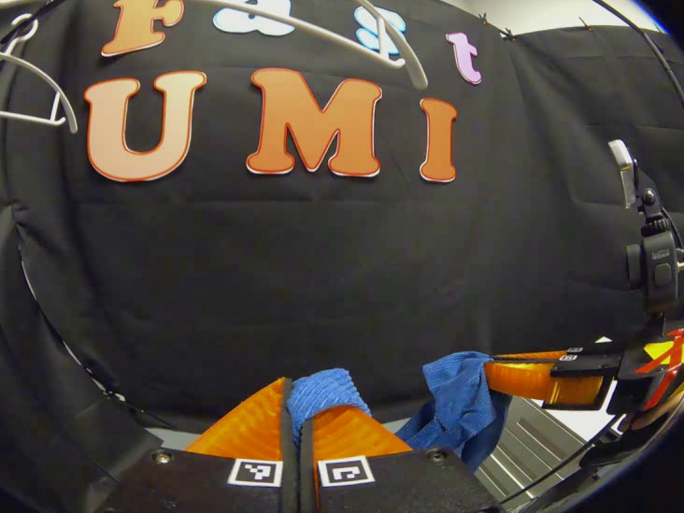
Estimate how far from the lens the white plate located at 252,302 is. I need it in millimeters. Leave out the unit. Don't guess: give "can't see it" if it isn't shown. can't see it
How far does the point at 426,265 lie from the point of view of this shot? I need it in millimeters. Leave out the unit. 927
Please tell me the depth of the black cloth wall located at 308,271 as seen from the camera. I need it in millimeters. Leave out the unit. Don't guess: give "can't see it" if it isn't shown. 782
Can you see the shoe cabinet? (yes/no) no
